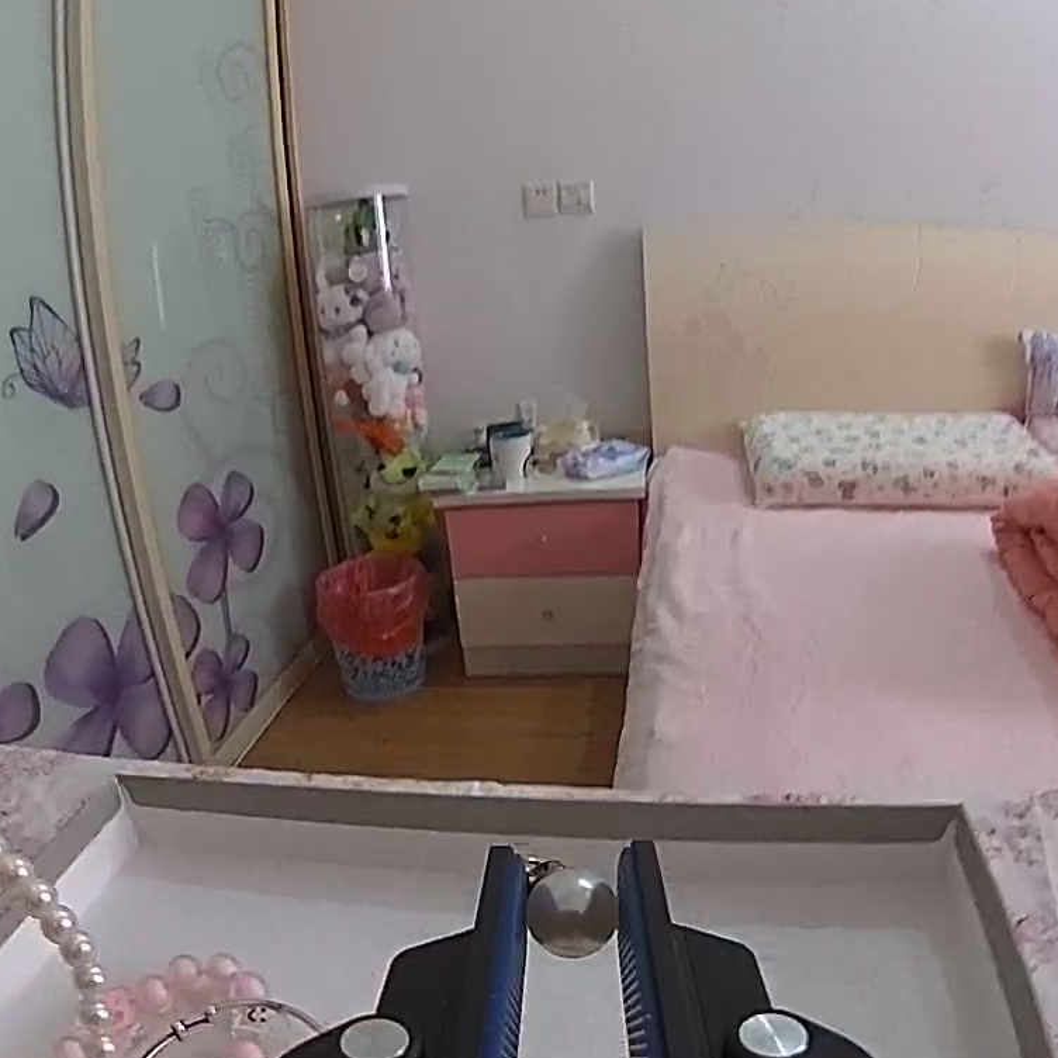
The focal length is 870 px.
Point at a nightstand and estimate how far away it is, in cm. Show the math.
Location: (546, 556)
Opposite edges: (538, 474), (541, 673)
Apparent span = √((541 - 538)² + (673 - 474)²) = 199 px
Actual span ≈ 45.8 cm
Distance from the camera = focal length × actual span / apparent span = 870 × 45.8 / 199 = 200.2 cm
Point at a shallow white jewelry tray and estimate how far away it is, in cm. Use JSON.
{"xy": [874, 930], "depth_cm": 26.1}
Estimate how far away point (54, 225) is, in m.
1.143
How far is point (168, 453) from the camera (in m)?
1.529
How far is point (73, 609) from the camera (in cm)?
129.7
